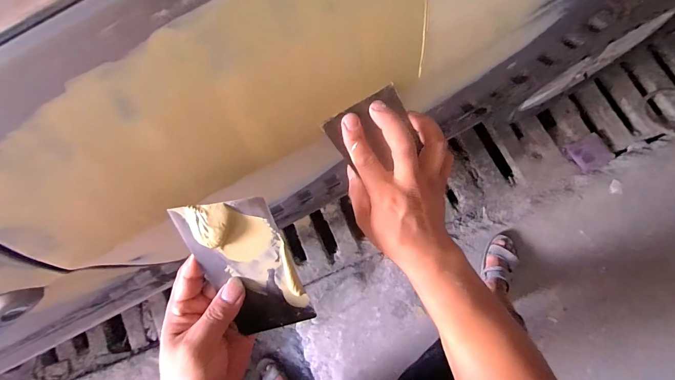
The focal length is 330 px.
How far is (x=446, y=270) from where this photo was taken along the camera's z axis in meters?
0.306

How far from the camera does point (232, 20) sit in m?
0.206

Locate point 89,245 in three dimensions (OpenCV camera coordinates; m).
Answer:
(-0.221, 0.049, 0.291)

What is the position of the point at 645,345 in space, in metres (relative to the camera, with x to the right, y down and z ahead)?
(0.922, 0.465, 0.977)

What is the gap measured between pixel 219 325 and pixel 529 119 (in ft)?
4.202

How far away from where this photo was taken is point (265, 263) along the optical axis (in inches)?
10.55

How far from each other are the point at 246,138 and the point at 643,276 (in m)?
1.344

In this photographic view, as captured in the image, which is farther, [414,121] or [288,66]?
[414,121]

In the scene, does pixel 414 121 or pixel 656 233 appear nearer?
pixel 414 121

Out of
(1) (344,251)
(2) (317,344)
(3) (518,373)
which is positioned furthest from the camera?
(1) (344,251)

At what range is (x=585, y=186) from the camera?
43.18 inches

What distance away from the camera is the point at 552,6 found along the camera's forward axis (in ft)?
1.010

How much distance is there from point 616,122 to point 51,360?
7.055 feet

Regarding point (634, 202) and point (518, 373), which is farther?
point (634, 202)

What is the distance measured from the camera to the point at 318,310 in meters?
1.053

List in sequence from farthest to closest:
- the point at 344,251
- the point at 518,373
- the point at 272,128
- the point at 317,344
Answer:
the point at 344,251, the point at 317,344, the point at 518,373, the point at 272,128

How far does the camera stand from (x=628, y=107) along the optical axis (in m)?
1.262

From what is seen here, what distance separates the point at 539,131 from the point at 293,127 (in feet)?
3.993

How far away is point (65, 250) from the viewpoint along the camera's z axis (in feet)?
0.935

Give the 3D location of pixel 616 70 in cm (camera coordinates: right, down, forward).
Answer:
(110.8, -47.4, 129.6)

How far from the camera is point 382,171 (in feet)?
0.947

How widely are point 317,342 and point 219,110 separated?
3.190 ft

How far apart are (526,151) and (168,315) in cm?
125.6
